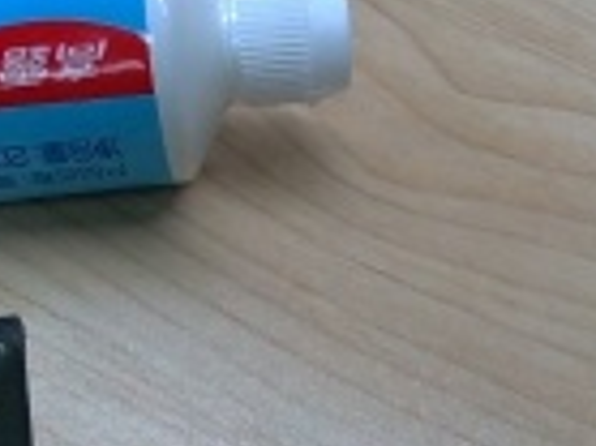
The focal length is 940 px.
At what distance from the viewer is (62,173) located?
132 mm

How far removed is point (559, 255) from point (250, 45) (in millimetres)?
57

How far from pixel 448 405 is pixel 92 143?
6.1 cm

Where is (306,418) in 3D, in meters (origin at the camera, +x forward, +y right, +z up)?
(0.127, 0.001, -0.027)

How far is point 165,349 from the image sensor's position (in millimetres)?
133

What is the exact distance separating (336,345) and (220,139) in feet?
0.14

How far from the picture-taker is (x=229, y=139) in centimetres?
15.8

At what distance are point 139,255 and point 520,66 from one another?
0.251ft

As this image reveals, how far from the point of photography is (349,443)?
125 millimetres

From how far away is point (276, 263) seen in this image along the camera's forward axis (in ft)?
0.47

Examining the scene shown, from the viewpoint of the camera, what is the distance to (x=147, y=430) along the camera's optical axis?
0.412ft

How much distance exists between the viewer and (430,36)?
0.570 ft

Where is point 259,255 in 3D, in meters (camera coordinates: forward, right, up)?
(0.144, -0.006, -0.005)

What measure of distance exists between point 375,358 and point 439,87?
0.06 metres

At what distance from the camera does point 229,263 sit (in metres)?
0.14

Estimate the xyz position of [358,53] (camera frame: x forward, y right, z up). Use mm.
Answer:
(171, 11, 30)

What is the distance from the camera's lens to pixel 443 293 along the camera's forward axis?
140mm
